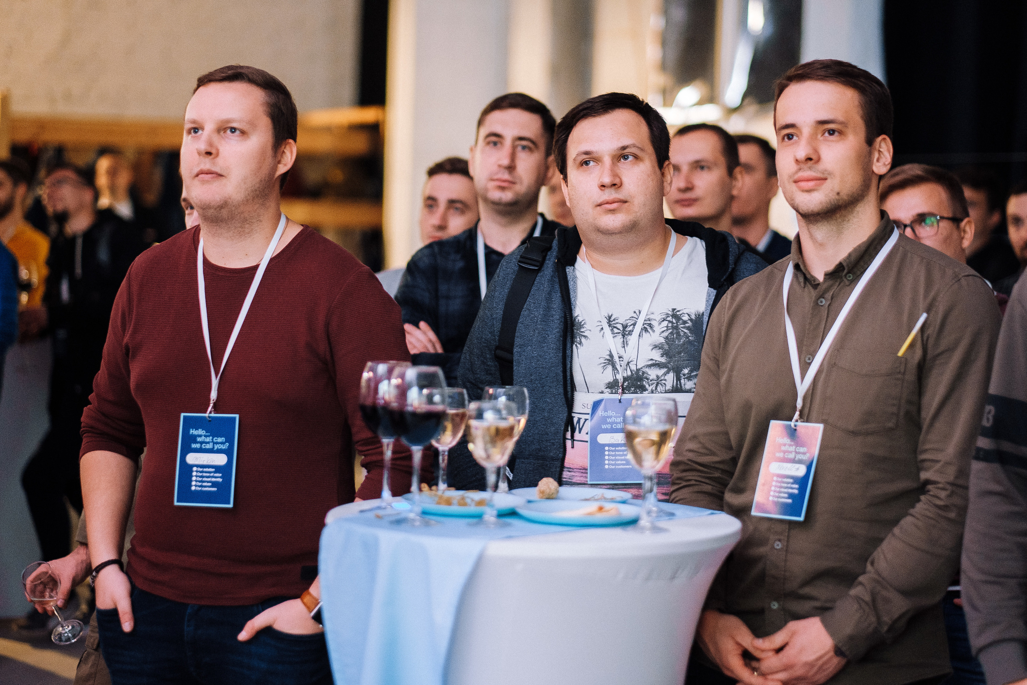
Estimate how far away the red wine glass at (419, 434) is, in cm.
346.9
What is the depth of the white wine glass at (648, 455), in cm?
345.7
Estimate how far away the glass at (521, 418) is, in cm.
373.9
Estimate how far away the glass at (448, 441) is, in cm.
367.4
